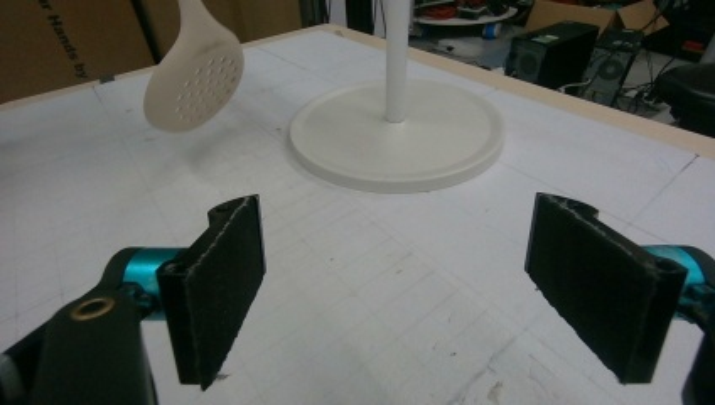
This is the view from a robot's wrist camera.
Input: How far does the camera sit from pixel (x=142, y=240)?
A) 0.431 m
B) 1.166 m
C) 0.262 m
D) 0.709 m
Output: C
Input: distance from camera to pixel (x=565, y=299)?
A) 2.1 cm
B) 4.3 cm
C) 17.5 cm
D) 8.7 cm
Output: D
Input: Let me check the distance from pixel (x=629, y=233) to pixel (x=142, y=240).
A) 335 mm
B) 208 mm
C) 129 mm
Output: A
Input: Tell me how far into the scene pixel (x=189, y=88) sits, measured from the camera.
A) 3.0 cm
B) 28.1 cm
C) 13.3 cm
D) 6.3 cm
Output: B
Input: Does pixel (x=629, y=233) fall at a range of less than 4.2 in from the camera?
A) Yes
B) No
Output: B
